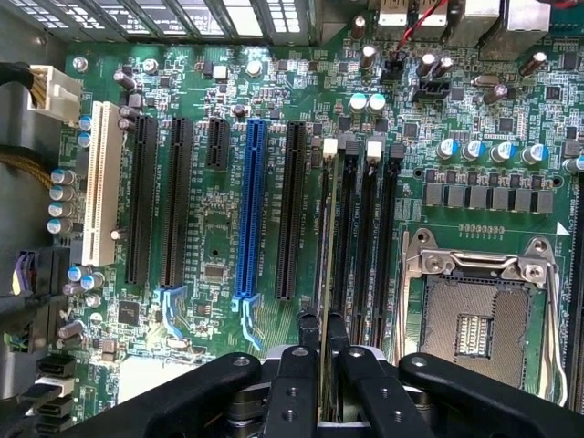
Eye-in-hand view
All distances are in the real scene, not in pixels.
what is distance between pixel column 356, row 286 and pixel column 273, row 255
Around 4.6 cm

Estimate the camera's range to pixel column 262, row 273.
Around 19.2 cm

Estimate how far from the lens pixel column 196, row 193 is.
Around 19.7 cm

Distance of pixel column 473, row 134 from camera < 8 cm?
No

